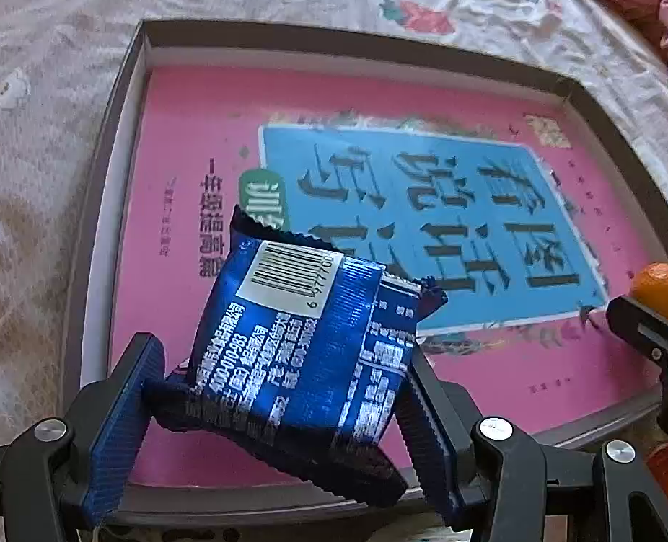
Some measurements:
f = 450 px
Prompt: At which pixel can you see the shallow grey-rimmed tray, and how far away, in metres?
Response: (101, 193), 0.142 m

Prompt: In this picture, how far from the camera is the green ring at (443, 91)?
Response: Not visible

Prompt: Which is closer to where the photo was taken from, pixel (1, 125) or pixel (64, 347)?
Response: Pixel (64, 347)

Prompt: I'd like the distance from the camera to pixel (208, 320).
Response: 0.100 m

